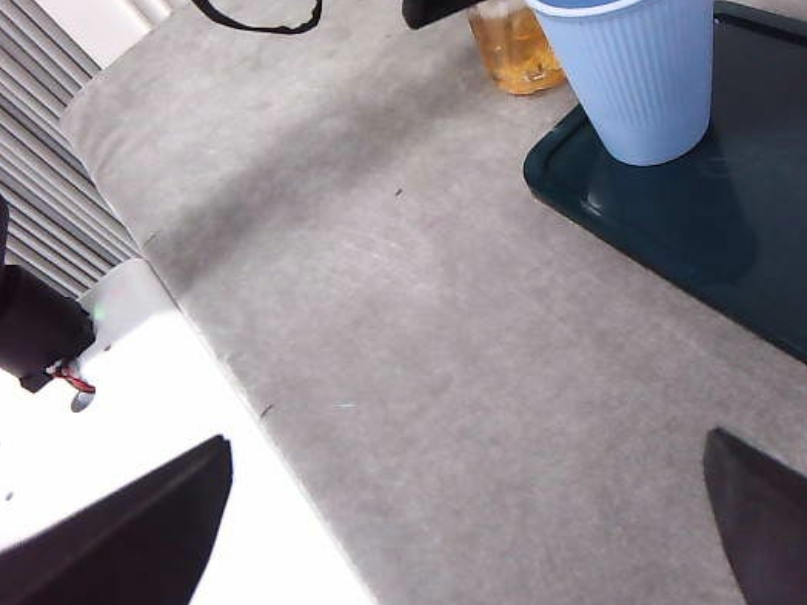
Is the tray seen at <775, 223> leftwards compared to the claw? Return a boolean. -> False
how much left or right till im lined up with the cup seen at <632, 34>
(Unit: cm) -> 6.8 centimetres to the right.
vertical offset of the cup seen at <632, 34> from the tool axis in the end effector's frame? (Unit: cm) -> 6.5 centimetres up.
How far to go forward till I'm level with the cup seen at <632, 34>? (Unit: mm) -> About 205 millimetres.
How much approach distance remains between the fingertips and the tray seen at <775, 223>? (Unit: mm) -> About 204 millimetres.
